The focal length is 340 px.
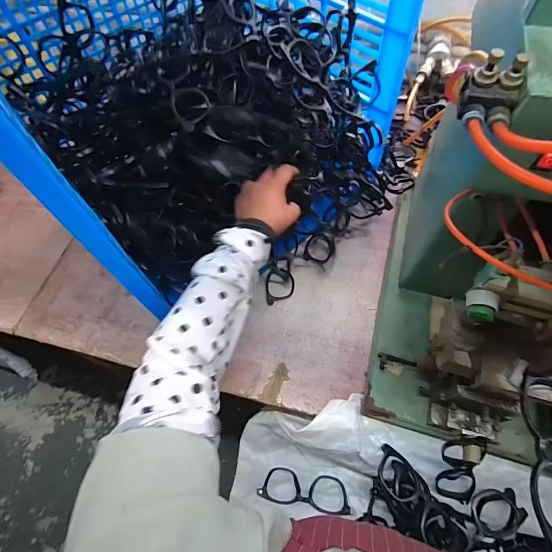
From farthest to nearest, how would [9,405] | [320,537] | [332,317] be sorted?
[9,405]
[332,317]
[320,537]

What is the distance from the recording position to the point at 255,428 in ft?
1.867

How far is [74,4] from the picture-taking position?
47.8 centimetres

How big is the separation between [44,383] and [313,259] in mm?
1183

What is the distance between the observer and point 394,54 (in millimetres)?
458

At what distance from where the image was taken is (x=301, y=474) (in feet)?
1.735

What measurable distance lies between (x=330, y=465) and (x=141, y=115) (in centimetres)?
60.9

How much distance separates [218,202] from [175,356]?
10.08 inches

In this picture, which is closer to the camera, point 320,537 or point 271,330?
point 320,537

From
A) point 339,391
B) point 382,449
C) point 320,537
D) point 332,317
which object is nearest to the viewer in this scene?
point 320,537

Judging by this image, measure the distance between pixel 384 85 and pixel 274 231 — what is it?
0.270 meters

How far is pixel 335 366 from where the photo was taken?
51.2 cm

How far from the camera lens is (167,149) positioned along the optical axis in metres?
0.447

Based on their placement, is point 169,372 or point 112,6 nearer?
point 169,372

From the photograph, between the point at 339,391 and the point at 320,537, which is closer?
the point at 320,537

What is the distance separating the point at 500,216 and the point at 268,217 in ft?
0.847

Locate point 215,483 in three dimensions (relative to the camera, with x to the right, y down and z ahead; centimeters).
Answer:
(-4.5, 15.6, 25.4)

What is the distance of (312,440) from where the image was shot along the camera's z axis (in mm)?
463

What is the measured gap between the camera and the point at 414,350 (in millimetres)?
477

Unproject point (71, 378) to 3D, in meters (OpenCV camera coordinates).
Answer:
(-0.760, 0.381, 1.257)

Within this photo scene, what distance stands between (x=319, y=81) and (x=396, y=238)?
27.8 centimetres

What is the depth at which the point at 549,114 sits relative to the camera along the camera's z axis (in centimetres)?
20.6

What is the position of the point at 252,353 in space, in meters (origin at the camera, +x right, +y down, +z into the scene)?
(-0.036, 0.121, 0.523)
